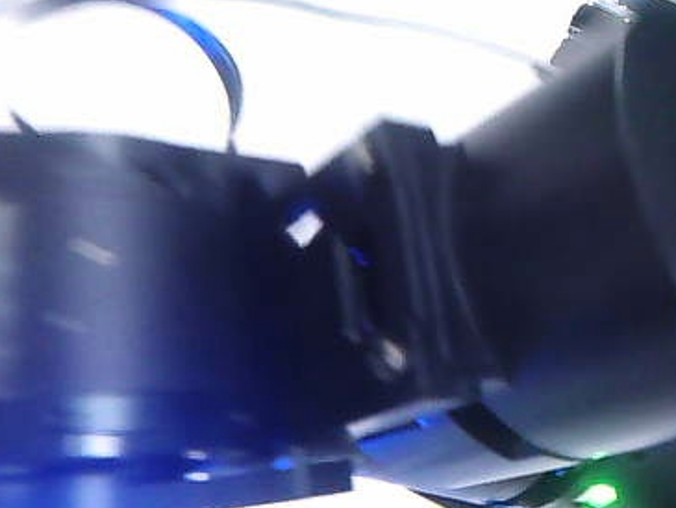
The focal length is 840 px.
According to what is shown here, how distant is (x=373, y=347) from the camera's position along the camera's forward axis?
11.8 cm

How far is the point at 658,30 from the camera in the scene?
120mm

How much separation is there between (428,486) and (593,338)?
0.072m

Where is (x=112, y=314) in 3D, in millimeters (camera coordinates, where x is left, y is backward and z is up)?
(32, -125, -9)

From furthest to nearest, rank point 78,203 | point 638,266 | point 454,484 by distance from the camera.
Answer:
point 454,484 > point 78,203 > point 638,266

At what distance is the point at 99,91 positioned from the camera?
1.435ft

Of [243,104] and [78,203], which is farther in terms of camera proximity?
[243,104]

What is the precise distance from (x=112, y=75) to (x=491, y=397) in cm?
36.9

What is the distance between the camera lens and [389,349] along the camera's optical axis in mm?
116

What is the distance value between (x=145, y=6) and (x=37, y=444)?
14.97 inches

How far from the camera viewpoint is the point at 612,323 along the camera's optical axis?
0.334 ft

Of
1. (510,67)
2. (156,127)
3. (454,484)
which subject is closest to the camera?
(454,484)

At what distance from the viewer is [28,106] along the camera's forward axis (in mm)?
431

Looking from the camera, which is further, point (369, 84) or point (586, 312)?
point (369, 84)

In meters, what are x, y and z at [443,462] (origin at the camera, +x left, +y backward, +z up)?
(-0.018, -0.146, -0.036)

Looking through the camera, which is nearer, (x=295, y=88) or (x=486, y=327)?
(x=486, y=327)

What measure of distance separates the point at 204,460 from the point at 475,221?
54mm

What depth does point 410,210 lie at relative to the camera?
117mm

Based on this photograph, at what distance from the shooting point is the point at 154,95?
0.441m

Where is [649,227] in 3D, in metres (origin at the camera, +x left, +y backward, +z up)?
(-0.037, -0.099, 0.003)

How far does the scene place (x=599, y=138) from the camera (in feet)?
0.341

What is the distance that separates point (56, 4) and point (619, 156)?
41.0 cm

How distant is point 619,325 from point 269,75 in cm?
37.3
